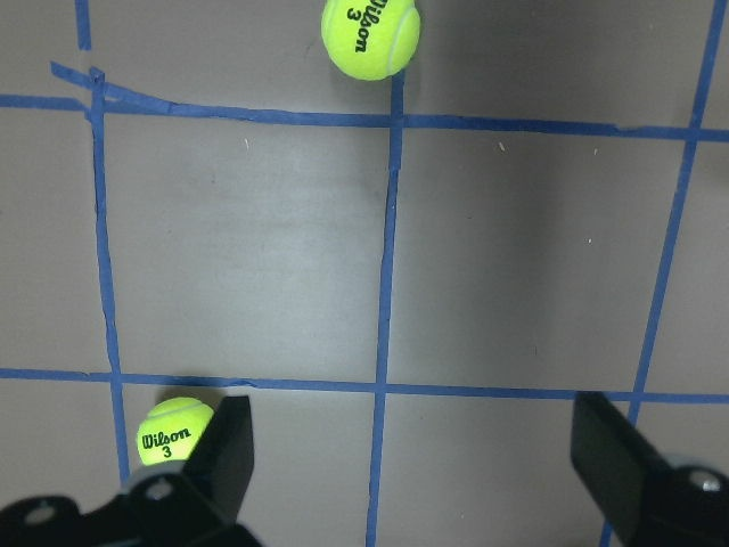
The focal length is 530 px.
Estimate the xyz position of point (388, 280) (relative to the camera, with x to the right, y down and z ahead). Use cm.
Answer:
(1.3, 0.8, 45.8)

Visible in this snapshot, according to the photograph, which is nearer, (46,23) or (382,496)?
(46,23)

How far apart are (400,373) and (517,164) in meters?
0.208

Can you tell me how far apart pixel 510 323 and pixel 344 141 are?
21.3 cm

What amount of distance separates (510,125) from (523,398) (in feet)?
0.806

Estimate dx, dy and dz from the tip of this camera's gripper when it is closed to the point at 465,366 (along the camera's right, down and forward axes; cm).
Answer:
(7.1, 4.7, 32.4)

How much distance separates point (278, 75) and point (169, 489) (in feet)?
1.203

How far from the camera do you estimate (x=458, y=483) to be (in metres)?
0.520

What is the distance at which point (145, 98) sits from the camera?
412 millimetres

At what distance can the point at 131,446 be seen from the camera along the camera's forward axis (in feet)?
1.650

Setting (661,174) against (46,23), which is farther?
(661,174)

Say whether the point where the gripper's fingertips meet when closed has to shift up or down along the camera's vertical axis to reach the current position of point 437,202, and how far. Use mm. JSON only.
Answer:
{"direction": "up", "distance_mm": 96}

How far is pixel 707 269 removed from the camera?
1.511 ft

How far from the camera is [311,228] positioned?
0.444m

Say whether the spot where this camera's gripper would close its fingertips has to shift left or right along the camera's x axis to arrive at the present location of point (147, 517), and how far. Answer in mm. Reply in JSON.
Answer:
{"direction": "left", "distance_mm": 50}

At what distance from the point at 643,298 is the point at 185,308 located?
401mm

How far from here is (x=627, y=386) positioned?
0.492 meters

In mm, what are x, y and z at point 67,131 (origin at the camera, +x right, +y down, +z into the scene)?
(-242, -111, 419)

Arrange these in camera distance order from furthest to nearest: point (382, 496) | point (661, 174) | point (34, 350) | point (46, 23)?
point (382, 496) → point (34, 350) → point (661, 174) → point (46, 23)

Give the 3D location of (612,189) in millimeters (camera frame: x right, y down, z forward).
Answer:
(197, -68, 439)

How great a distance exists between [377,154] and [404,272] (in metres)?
0.102

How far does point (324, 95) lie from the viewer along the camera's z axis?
0.414 m

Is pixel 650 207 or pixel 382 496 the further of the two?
pixel 382 496

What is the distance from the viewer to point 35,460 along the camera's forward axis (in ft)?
1.661

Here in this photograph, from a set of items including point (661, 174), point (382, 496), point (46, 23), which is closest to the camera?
point (46, 23)

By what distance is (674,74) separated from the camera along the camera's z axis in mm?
414

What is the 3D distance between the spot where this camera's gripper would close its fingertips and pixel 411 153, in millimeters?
301
